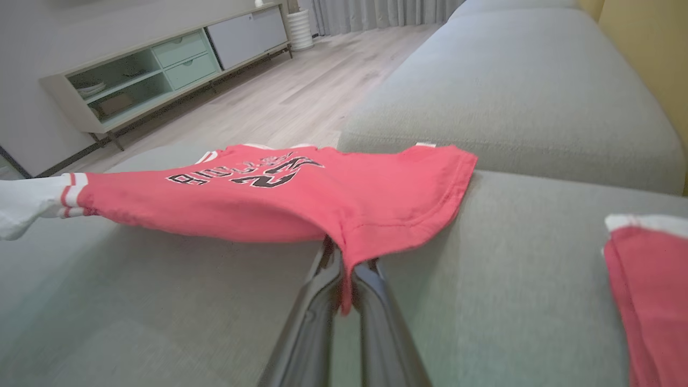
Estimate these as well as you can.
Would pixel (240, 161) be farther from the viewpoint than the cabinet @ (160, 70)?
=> no
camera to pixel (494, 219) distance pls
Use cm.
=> 23.6 centimetres
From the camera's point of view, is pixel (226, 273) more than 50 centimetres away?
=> no
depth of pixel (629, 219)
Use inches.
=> 6.6 inches
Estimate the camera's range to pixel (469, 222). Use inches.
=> 9.3 inches
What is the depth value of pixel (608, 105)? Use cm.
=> 39.4 centimetres
